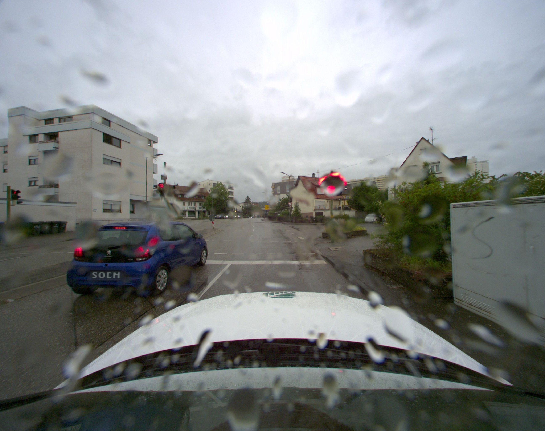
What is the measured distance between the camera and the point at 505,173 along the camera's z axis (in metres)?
28.6

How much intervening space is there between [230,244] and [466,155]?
29.0 metres

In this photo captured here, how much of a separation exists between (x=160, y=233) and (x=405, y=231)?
4.86 metres

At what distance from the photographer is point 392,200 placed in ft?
14.3

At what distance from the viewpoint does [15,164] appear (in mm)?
26949

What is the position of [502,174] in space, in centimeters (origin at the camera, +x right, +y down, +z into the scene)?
(3204, -550, 2883)

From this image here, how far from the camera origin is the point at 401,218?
428cm

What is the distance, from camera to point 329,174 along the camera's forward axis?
33.1 ft

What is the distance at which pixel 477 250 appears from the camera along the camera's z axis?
2708 millimetres

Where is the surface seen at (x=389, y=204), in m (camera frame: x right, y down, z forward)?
(2.50, -0.22, 4.50)

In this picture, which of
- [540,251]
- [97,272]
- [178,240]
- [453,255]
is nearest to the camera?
[540,251]

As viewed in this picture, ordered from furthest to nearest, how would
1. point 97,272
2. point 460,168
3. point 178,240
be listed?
point 460,168
point 178,240
point 97,272

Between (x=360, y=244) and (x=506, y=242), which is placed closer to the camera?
(x=506, y=242)

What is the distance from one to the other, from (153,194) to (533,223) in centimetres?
4203

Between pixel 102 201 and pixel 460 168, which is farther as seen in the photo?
pixel 102 201

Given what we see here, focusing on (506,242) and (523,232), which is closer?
(523,232)

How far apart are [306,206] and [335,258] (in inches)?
1305

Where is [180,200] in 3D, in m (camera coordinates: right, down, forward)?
(-35.49, -5.05, 75.60)

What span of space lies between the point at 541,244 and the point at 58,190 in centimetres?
3799

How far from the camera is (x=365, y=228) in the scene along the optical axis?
41.4 ft

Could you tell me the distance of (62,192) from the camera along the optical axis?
2531cm

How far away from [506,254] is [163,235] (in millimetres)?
5117

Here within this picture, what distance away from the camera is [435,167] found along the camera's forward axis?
82.7 feet
